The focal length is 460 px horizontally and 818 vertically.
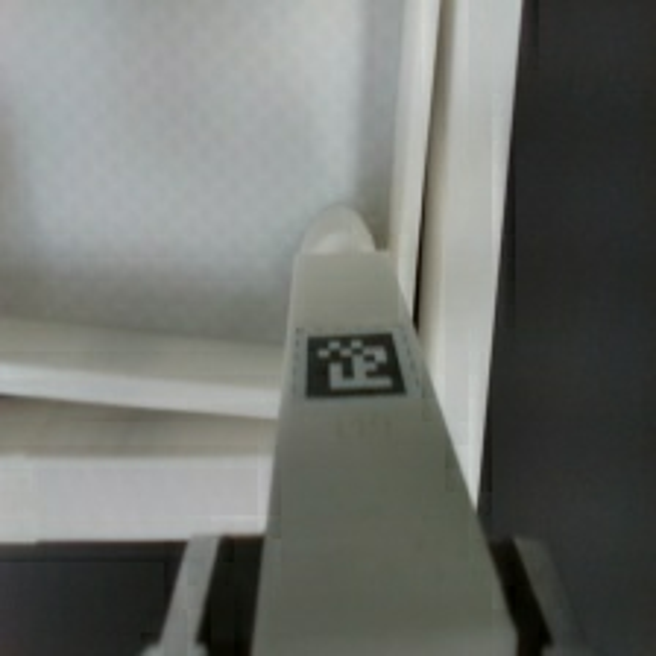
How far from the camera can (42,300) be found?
0.18 m

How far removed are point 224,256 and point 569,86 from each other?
142 mm

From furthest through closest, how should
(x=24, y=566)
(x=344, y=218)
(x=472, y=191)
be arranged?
1. (x=24, y=566)
2. (x=344, y=218)
3. (x=472, y=191)

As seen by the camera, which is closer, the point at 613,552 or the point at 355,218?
the point at 355,218

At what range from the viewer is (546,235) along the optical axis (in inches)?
7.63

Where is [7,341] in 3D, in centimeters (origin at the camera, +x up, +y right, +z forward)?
(-0.4, -12.9, 18.3)

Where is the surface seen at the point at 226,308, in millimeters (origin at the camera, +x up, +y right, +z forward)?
(3, -43, 190)

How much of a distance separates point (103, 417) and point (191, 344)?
0.121 ft

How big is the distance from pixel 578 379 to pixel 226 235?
0.518 ft

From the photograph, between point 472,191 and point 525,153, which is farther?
point 525,153

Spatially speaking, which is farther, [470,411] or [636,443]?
[636,443]

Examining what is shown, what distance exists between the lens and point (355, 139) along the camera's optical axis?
17.9 cm

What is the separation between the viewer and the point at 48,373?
18.0cm

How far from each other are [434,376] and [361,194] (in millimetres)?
49

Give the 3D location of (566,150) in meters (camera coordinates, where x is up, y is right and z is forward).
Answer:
(0.039, 0.094, 0.187)

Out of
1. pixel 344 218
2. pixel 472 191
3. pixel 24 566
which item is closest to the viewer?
pixel 472 191

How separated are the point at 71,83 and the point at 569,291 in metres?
0.20

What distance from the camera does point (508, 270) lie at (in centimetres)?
19.6

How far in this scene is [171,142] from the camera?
0.580ft

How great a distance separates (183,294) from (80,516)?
6.1 cm

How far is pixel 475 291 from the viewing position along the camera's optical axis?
16.7cm

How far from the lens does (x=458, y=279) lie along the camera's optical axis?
16.6 centimetres

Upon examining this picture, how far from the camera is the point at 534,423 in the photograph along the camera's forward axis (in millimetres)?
211
